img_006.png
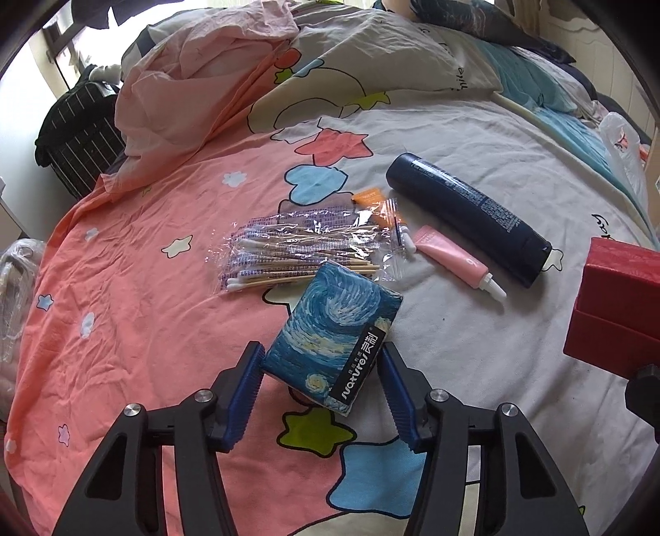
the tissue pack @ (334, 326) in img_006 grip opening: 4.3 cm
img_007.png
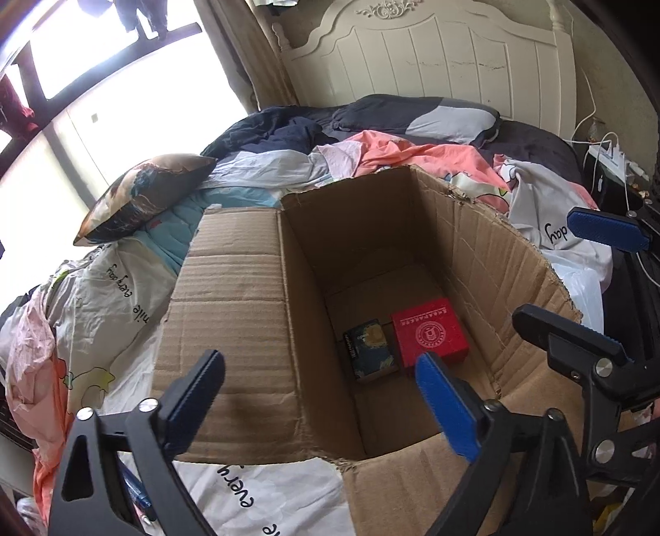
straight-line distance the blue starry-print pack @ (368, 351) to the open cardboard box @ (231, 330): 16.9 cm
